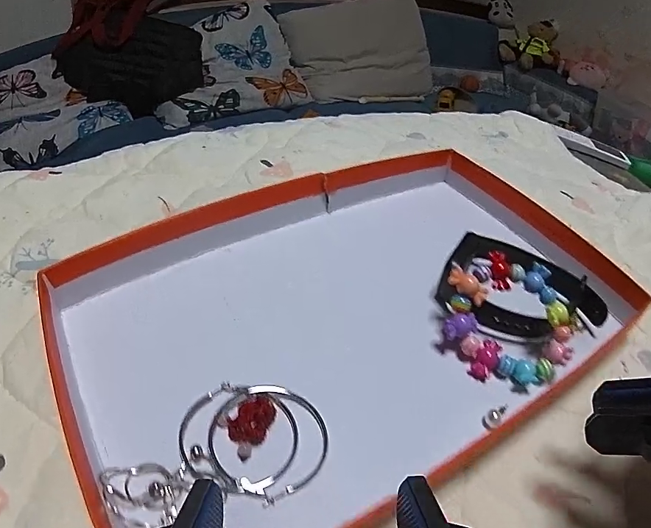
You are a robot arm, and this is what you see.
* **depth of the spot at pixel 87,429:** 0.165 m
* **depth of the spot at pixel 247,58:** 1.504 m
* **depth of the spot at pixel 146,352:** 0.204 m
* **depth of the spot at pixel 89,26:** 1.230 m
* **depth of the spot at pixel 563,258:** 0.275 m
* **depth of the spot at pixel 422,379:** 0.201 m
